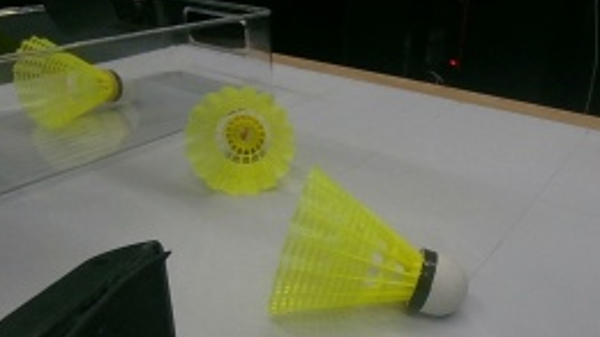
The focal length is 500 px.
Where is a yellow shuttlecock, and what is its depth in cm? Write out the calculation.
Location: (238, 128)
Opposite edges: (188, 139), (294, 139)
Span in pixels = 294 − 188 = 106 px
Actual span ≈ 6.3 cm
Depth = focal length × actual span ÷ span in pixels = 500 × 6.3 ÷ 106 = 29.7 cm
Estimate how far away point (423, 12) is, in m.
1.512
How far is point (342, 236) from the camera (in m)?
0.196
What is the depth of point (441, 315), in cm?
21.7
